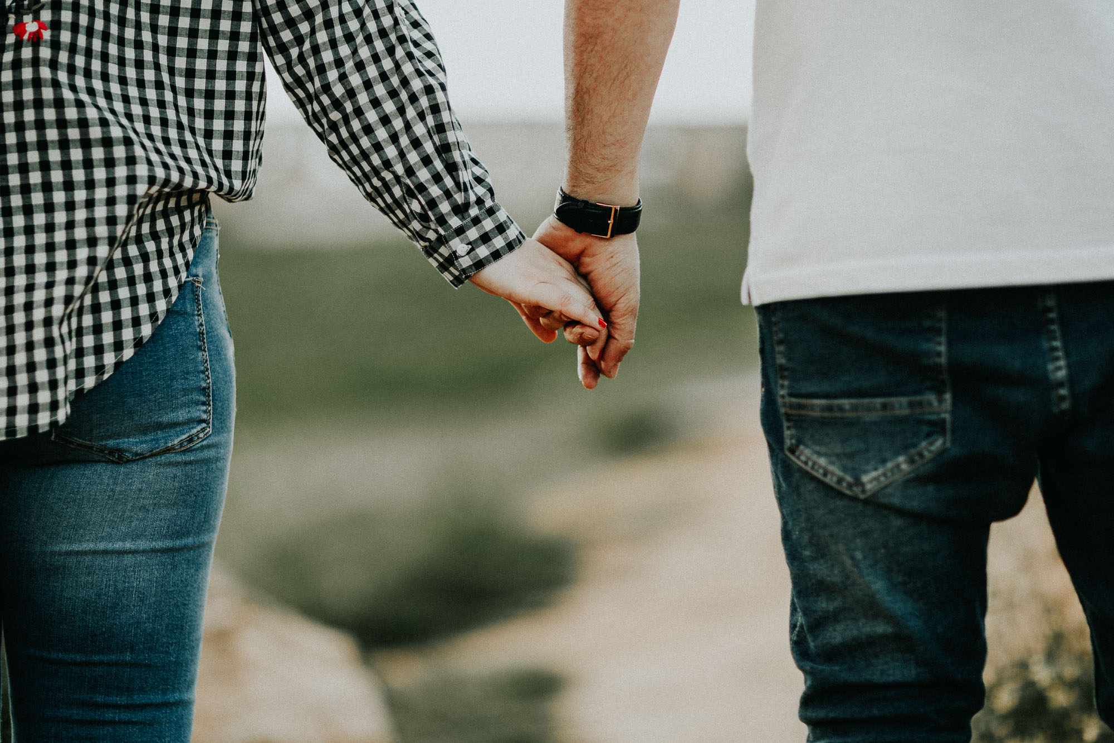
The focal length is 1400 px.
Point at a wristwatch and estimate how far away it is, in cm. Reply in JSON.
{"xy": [596, 215], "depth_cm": 127.4}
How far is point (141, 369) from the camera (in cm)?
97.8
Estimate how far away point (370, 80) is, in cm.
111.4
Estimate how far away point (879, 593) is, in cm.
93.2
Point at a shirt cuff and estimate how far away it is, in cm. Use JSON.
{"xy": [474, 244], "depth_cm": 117.6}
